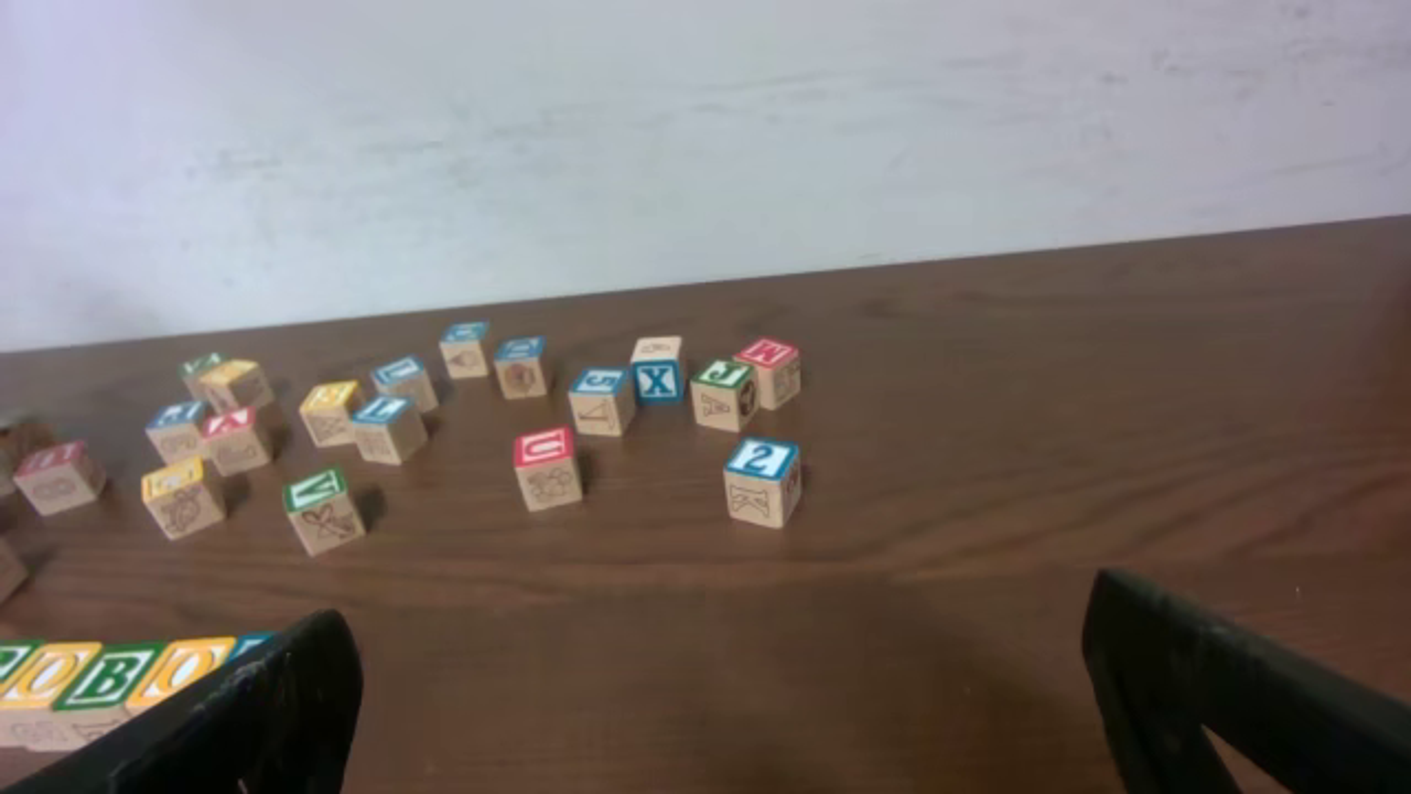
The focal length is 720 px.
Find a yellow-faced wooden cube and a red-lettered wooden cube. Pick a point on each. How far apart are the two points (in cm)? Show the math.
Yellow-faced wooden cube: pixel (331, 406), depth: about 45.0 cm
Red-lettered wooden cube: pixel (60, 477), depth: about 42.9 cm
Difference in the image plane: about 16.1 cm
Depth difference = 45.0 - 42.9 = 2.1 cm
Total distance = sqrt(difference in the image plane^2 + depth difference^2) = sqrt(16.1^2 + 2.1^2) = 16.2 cm
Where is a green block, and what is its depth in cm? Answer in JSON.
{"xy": [100, 691], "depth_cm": 27.6}
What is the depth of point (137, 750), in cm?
6.3
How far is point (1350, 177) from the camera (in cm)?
55.3
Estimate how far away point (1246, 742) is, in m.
0.067
